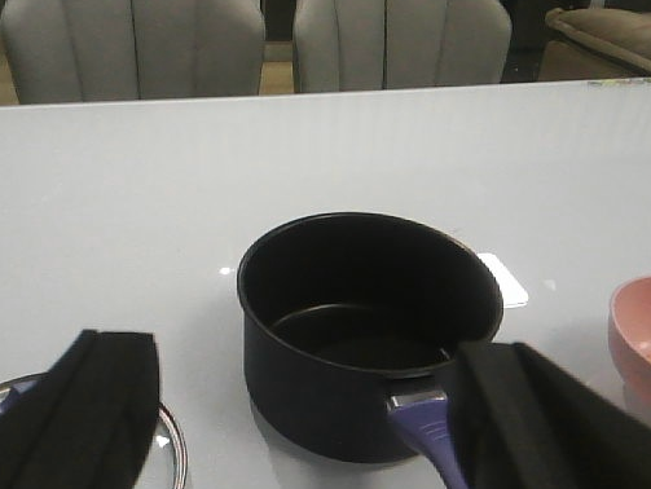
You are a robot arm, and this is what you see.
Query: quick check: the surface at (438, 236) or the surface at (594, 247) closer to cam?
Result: surface at (438, 236)
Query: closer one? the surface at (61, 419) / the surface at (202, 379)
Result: surface at (61, 419)
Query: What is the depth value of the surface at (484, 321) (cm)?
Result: 40.2
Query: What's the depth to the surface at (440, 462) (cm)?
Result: 28.7
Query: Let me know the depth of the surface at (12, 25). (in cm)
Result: 109.8
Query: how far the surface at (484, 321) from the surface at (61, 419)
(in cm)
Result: 34.8
